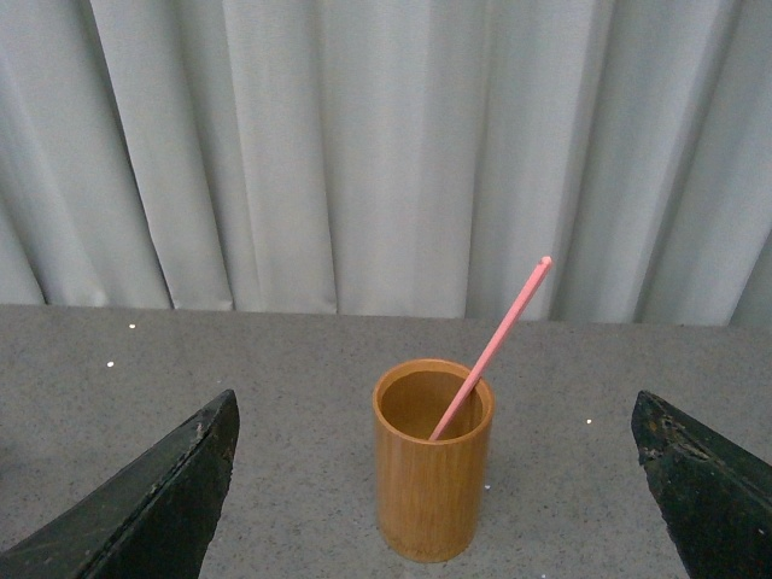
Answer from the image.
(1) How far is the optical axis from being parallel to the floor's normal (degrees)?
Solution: 59
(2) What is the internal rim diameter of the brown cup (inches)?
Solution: 2.7
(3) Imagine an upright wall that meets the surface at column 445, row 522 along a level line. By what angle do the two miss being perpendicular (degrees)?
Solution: 89
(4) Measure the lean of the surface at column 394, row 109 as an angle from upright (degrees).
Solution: 0
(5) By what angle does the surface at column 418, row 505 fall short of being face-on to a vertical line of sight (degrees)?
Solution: 90
